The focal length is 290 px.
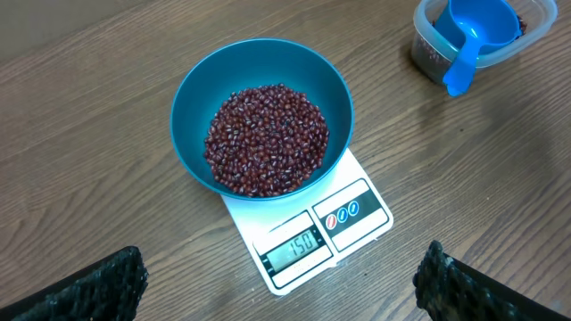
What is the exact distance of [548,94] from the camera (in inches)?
15.13

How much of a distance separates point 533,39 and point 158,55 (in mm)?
485

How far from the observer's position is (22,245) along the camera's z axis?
0.323m

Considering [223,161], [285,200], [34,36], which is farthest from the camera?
[34,36]

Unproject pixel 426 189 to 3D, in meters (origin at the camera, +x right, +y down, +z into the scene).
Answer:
(0.164, 0.034, 0.340)

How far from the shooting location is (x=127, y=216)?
1.096 ft

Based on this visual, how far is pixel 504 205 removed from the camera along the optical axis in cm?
33.2

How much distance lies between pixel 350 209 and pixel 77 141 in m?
0.353

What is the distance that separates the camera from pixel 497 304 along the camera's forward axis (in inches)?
2.51

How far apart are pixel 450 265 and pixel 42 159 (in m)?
0.453

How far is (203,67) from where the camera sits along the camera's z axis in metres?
0.289

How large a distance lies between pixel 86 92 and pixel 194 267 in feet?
0.952

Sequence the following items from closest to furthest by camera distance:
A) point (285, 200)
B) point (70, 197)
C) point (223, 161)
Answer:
point (223, 161)
point (285, 200)
point (70, 197)

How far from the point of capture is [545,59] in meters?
0.405

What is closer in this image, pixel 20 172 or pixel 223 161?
pixel 223 161

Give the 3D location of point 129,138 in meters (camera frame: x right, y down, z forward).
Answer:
(-0.202, -0.029, 0.371)

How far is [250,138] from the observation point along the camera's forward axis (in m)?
0.310

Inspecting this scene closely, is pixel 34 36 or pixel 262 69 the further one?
pixel 34 36

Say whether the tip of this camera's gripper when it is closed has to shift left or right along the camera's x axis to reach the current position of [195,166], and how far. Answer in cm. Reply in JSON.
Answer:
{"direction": "left", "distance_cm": 8.4}

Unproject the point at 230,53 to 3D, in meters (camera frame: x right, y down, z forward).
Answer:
(-0.058, -0.110, 0.297)

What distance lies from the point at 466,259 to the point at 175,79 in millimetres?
424

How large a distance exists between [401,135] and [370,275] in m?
0.174

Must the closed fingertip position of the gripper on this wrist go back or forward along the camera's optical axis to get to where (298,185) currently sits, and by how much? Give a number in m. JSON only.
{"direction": "forward", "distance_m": 0.196}

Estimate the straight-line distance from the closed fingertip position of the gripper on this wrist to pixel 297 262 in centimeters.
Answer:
21.5

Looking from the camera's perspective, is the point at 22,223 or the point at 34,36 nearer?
the point at 22,223

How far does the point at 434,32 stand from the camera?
332 millimetres

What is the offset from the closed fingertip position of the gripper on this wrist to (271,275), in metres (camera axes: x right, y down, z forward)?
(-0.014, 0.083, 0.198)
